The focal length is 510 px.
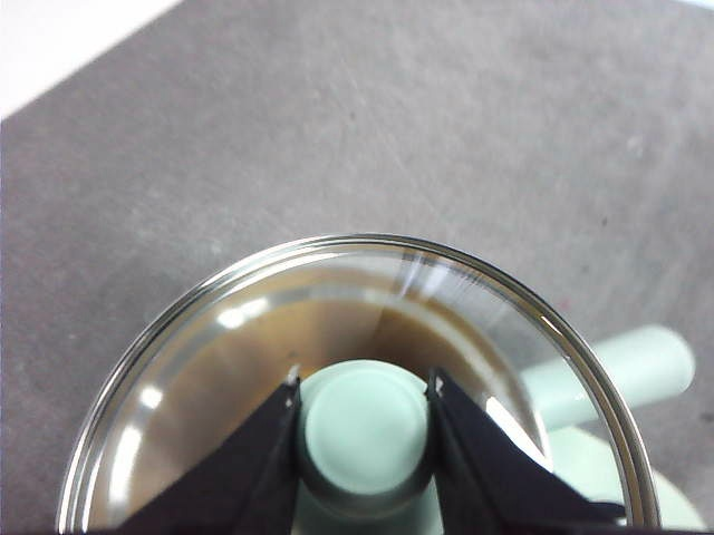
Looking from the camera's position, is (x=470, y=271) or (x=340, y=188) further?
(x=340, y=188)

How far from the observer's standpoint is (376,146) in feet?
1.50

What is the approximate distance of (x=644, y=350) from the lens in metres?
0.22

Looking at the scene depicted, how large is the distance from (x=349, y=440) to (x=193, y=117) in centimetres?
44.8

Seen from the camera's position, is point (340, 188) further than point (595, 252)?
Yes

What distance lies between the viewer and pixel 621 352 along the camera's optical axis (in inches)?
8.78

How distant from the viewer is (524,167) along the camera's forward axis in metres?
0.44

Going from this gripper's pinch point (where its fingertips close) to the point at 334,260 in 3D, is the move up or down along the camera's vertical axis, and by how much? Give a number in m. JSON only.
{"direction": "up", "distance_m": 0.032}

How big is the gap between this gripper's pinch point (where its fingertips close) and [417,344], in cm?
5.3

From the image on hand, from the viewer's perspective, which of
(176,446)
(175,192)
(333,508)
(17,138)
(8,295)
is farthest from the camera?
(17,138)

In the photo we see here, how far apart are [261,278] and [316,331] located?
1.01 inches

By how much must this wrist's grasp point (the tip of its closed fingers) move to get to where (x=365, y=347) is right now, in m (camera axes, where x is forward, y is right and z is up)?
(0.048, -0.001, 0.003)

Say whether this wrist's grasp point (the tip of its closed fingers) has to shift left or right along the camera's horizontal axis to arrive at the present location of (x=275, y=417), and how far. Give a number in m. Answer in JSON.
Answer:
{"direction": "left", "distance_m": 0.018}

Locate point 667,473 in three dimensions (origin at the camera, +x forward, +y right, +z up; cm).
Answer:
(30.1, 17.9, -12.2)

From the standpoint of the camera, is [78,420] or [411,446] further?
[78,420]

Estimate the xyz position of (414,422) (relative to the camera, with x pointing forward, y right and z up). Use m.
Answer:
(0.104, 0.010, -0.032)

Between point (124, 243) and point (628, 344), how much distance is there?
35.6cm

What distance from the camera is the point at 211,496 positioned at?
74mm

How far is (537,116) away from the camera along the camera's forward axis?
1.560 feet

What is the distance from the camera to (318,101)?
492 mm

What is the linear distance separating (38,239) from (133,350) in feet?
1.04

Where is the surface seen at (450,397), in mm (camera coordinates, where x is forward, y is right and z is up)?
(104, 17, -27)

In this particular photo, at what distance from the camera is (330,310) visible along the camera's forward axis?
172 millimetres

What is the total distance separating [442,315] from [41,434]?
28.5cm

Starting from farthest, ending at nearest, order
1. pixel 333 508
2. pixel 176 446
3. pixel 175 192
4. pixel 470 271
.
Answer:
pixel 175 192 > pixel 470 271 > pixel 176 446 > pixel 333 508

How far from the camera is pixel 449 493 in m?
0.10

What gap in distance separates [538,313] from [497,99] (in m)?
0.37
